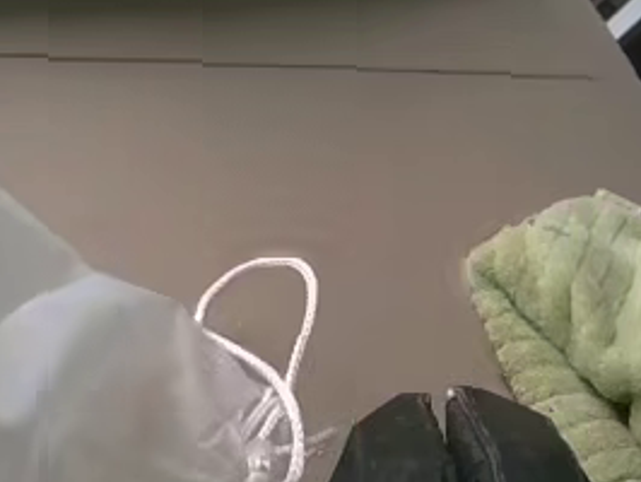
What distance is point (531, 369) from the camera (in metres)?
0.345

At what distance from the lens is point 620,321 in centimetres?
35.6

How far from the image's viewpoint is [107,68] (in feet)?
0.929

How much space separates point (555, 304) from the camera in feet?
1.155

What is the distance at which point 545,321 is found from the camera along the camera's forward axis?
0.351m

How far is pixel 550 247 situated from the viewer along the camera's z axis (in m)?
0.379

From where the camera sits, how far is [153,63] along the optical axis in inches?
11.79

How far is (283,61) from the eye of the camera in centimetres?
35.8

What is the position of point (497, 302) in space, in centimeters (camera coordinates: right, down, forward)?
(6.7, 2.4, 36.1)

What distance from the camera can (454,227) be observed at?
38.1 centimetres
